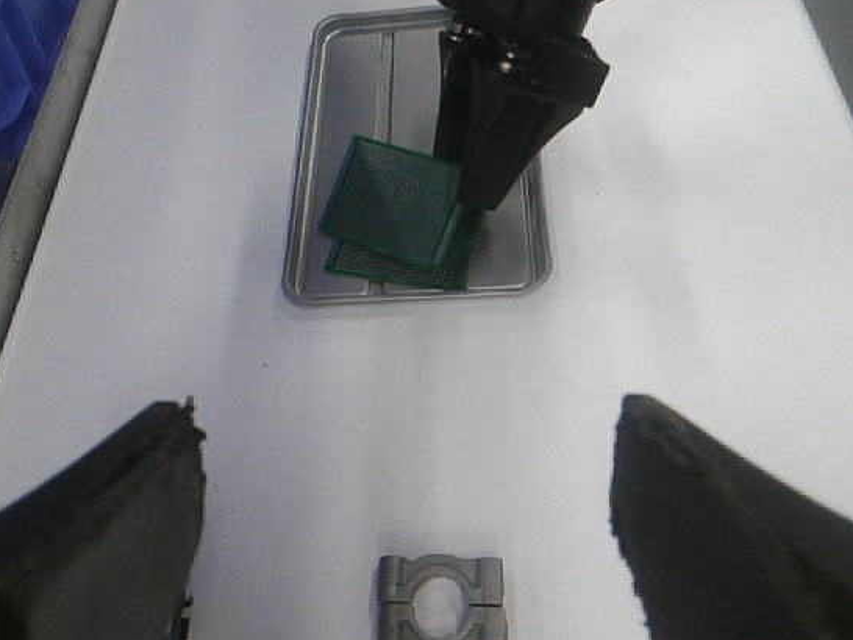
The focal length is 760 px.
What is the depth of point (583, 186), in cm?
44.0
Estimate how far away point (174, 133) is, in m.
0.507
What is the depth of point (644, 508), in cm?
10.1
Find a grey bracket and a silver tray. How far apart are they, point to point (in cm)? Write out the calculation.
Grey bracket: at (481, 636), depth ≈ 31.0 cm
Silver tray: at (374, 61), depth ≈ 51.8 cm
Gap across the image ≈ 29.3 cm
Depth gap = 51.8 - 31.0 = 20.8 cm
Straight-line distance = sqrt(gap across the image^2 + depth gap^2) = sqrt(29.3^2 + 20.8^2) = 35.9 cm
